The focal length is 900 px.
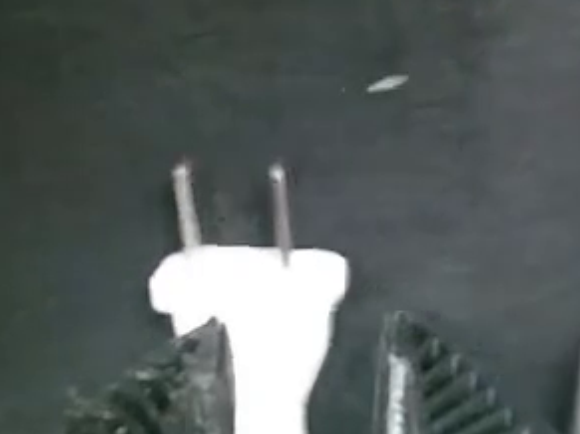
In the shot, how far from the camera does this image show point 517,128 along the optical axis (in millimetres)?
119

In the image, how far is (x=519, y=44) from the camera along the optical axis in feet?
0.379

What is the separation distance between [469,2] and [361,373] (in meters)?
0.053

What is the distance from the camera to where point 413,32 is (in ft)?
0.376

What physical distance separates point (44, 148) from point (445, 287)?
0.188 feet

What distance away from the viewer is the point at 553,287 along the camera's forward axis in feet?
0.414

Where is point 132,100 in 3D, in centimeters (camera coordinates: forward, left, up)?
(11.7, 2.0, 1.5)

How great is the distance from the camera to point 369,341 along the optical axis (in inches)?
5.03

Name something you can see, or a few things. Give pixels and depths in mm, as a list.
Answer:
- white two-prong plug (258,375): 120 mm

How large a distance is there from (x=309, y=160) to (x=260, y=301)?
2.0 centimetres

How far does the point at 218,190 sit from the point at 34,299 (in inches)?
1.18

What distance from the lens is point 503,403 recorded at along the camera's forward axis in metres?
0.105

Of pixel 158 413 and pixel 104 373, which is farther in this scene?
pixel 104 373

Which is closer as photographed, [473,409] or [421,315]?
[473,409]

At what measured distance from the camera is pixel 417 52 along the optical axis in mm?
116

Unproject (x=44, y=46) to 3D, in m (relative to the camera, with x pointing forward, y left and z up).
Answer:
(0.114, 0.031, 0.021)

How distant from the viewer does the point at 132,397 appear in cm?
10.8
